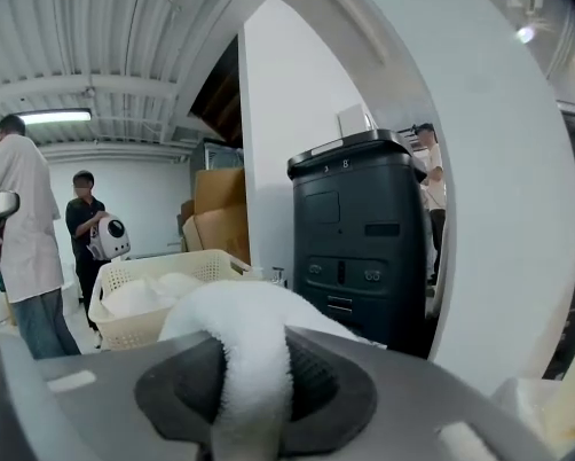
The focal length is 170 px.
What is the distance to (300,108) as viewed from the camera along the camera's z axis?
124.3 cm

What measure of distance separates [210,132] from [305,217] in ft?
8.77

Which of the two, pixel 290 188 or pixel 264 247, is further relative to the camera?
pixel 290 188

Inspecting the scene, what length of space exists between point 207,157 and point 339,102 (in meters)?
1.70

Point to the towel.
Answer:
[252,325]

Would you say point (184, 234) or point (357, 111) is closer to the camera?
point (184, 234)

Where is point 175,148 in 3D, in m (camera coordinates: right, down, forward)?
(-1.983, -1.540, 2.590)

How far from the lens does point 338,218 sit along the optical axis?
667mm

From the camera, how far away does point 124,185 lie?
2285 mm

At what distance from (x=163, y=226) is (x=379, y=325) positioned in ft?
11.81

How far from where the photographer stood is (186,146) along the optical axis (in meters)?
2.58

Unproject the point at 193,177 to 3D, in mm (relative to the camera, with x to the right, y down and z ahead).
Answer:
(-1114, -657, 1834)

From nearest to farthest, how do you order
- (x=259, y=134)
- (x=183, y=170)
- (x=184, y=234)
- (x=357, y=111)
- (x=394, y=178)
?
1. (x=394, y=178)
2. (x=259, y=134)
3. (x=184, y=234)
4. (x=357, y=111)
5. (x=183, y=170)

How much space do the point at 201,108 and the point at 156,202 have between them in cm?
195.4

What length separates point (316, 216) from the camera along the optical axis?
0.74 m

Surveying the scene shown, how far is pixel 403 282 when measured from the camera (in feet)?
1.75

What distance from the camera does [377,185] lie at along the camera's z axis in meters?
0.57

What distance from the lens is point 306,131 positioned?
1.27 m
